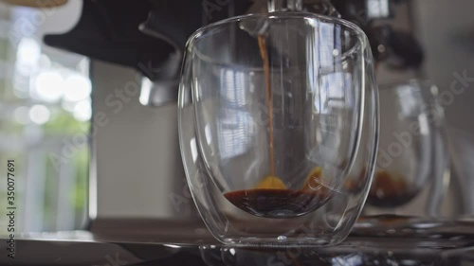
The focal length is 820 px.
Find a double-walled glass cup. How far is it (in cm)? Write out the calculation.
Position in the image: (279, 128)
Opposite edges: (277, 12), (281, 243)
Span in pixels = sqrt((281 - 277)^2 + (243 - 12)^2) = 231 px
Real span: about 9.2 cm
Distance = focal length * real span / span in pixels = 820 * 9.2 / 231 = 32.7 cm
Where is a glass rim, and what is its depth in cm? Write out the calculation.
Position in the image: (281, 15)
Opposite edges: (188, 38), (358, 26)
Span in pixels = sqrt((358 - 188)^2 + (38 - 26)^2) = 170 px
Real span: about 6.7 cm
Distance = focal length * real span / span in pixels = 820 * 6.7 / 170 = 32.3 cm
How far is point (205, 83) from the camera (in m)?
0.34
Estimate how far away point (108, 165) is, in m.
0.43
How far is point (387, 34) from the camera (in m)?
0.42
